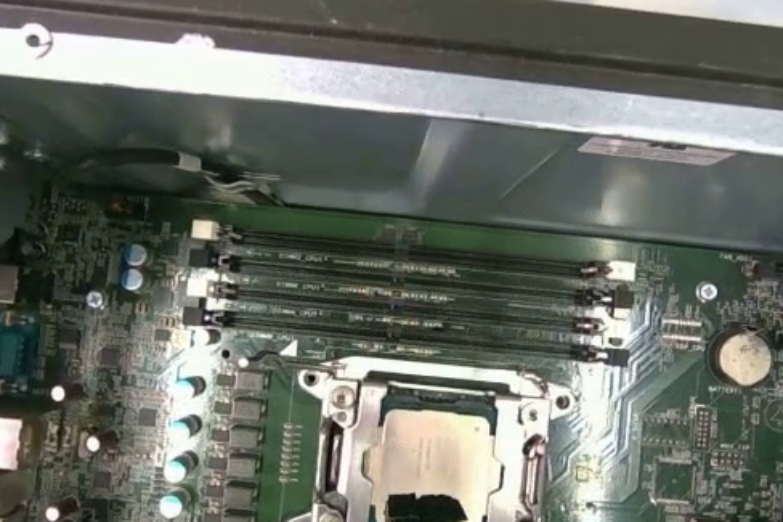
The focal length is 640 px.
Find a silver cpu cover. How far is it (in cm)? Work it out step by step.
Pixel: (432, 448)
Endpoints: (318, 454), (545, 473)
Apparent span = √((545 - 318)² + (473 - 454)²) = 228 px
Physical span ≈ 8.3 cm
Distance from the camera = focal length × physical span / apparent span = 640 × 8.3 / 228 = 23.3 cm
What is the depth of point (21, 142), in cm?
17.5
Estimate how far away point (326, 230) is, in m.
0.238
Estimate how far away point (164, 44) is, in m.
0.090
